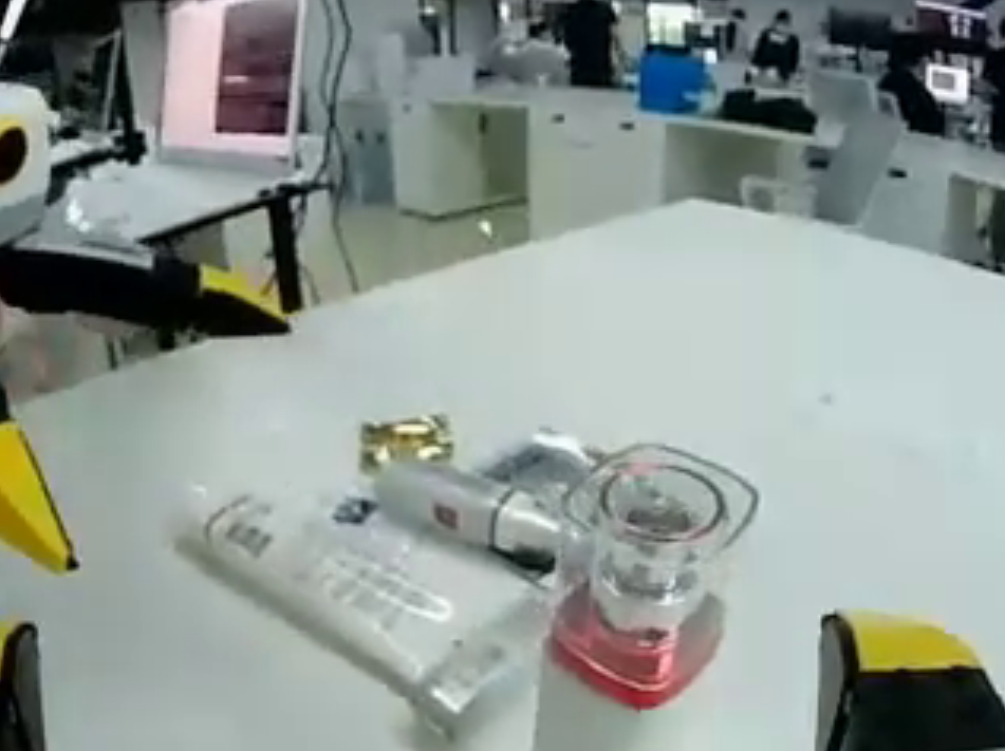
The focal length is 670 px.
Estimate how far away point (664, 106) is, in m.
2.533
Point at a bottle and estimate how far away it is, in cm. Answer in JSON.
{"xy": [638, 629], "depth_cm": 14.0}
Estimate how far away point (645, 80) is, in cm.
256.3
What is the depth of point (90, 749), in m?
0.234
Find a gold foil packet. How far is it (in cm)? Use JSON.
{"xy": [420, 438], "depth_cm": 47.2}
